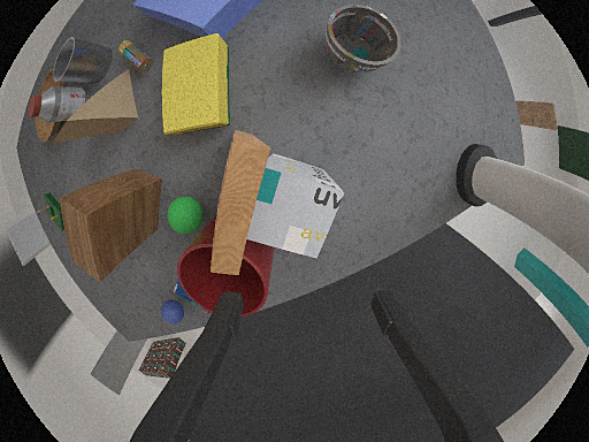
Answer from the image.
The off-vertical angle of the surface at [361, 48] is 89°.
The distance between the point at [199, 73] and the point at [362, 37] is 170 mm.
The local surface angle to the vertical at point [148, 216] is 0°.
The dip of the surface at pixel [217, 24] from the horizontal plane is 90°.
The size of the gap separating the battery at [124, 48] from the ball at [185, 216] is 170 mm.
